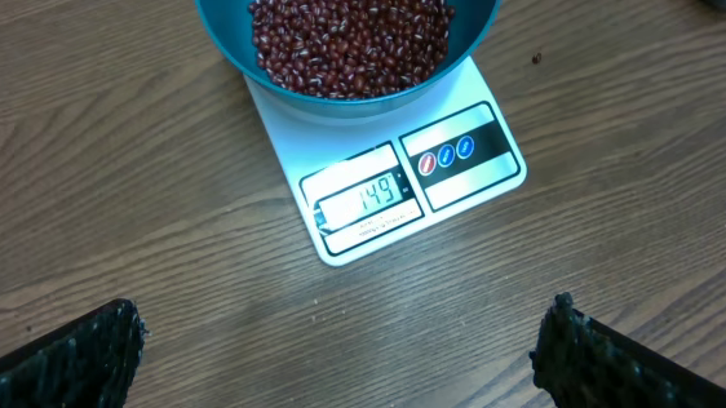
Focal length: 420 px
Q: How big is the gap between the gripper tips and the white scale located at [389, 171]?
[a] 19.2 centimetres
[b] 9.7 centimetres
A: [a] 19.2 centimetres
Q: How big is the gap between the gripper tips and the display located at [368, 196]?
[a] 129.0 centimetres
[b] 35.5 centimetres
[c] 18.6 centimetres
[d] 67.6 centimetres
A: [c] 18.6 centimetres
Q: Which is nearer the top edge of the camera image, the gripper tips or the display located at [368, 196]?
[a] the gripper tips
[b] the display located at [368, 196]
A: [b] the display located at [368, 196]
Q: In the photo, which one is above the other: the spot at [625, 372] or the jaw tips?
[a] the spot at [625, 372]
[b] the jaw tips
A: [b] the jaw tips
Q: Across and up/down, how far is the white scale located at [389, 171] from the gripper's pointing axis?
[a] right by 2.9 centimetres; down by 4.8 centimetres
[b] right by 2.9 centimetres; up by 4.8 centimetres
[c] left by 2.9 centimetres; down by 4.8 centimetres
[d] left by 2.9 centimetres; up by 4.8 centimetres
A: [a] right by 2.9 centimetres; down by 4.8 centimetres
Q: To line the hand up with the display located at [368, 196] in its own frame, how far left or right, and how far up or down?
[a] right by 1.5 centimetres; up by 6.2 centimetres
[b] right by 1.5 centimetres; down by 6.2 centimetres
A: [b] right by 1.5 centimetres; down by 6.2 centimetres
